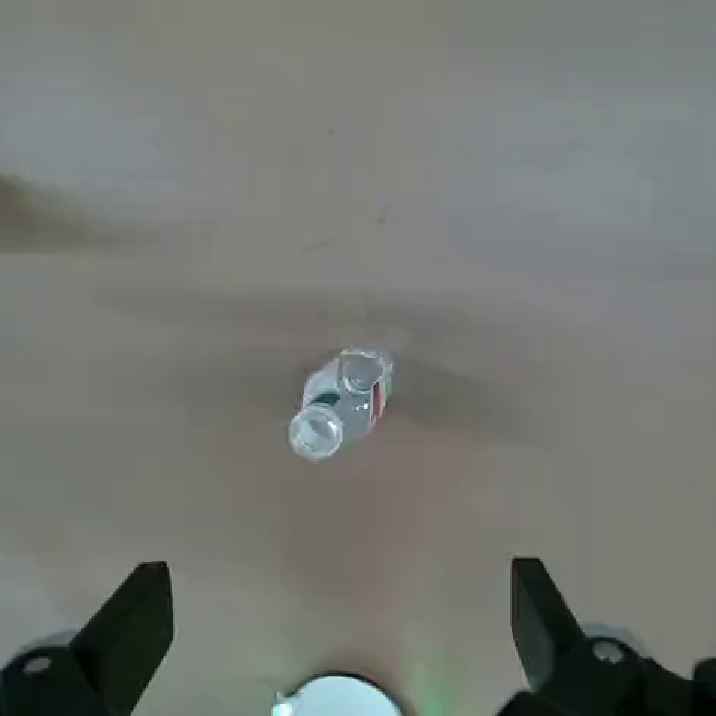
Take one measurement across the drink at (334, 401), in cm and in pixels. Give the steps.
Actual span ≈ 7.0 cm
Edges: (305, 390), (377, 418)
Span in the image = √((377 − 305)² + (418 − 390)²) = 77 px
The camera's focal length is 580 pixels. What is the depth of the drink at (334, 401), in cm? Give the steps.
Distance from the camera = focal length × actual span / span in the image = 580 × 7.0 / 77 = 52.7 cm
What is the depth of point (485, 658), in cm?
67.7
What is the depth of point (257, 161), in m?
0.605
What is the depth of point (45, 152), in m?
0.648
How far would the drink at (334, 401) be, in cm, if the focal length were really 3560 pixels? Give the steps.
Distance from the camera = focal length × actual span / span in the image = 3560 × 7.0 / 77 = 323.6 cm
